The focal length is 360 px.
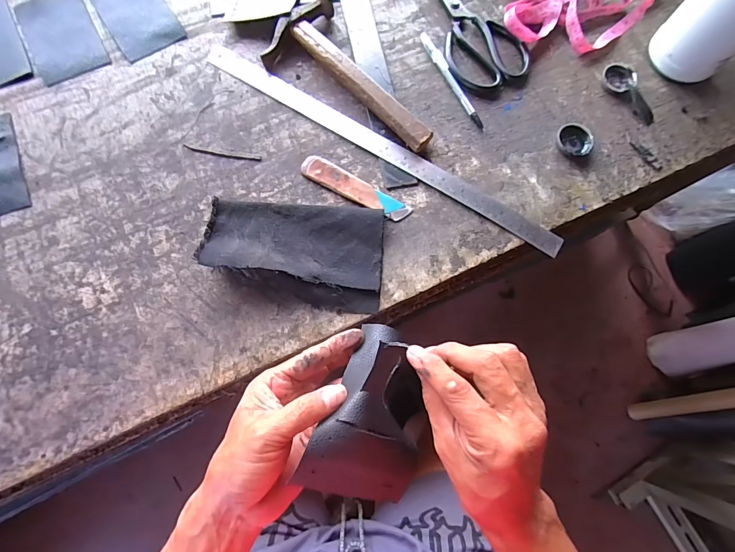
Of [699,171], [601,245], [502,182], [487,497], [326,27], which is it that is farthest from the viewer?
[601,245]

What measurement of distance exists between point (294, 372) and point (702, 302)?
149.8 cm

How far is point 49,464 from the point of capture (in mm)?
343

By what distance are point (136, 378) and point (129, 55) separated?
0.396m

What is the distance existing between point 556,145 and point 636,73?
0.508 ft

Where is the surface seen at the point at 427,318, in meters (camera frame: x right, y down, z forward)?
(0.188, 0.132, 1.140)

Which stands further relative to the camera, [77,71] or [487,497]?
[77,71]

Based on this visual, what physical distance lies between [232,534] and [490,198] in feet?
1.270

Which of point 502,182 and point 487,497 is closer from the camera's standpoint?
point 487,497

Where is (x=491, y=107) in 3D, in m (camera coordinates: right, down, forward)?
(0.153, -0.209, 0.452)

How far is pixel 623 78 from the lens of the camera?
0.462 meters

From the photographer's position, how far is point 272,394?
26.4 centimetres

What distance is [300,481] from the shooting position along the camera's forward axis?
23.9 centimetres

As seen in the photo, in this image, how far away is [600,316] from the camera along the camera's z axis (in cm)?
120.8

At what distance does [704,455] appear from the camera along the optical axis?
3.422ft

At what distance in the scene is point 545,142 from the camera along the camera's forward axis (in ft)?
1.451

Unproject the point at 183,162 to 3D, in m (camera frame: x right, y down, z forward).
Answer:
(-0.213, -0.131, 0.423)

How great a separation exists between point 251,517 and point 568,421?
120.1 centimetres

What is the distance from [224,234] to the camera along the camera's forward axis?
390mm

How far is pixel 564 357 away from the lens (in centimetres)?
119.6

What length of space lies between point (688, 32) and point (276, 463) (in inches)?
24.49

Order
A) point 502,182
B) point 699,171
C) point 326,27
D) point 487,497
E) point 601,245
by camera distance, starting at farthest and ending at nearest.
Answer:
1. point 601,245
2. point 699,171
3. point 326,27
4. point 502,182
5. point 487,497
